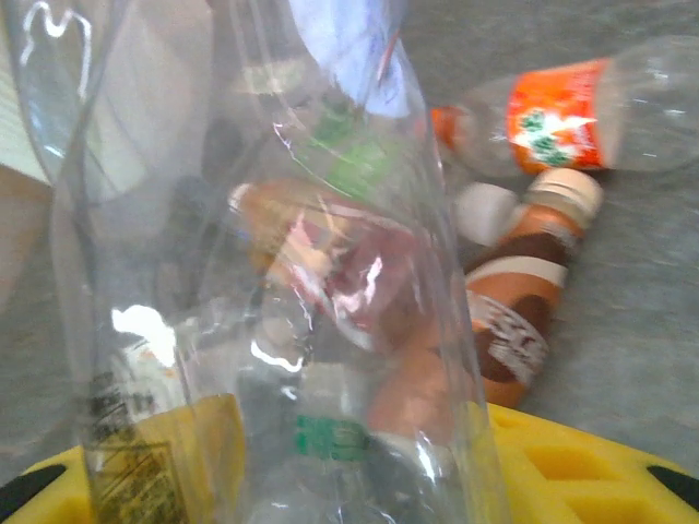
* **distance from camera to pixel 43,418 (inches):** 16
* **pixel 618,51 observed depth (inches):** 10
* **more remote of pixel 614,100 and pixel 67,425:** pixel 67,425
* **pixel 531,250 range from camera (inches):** 8
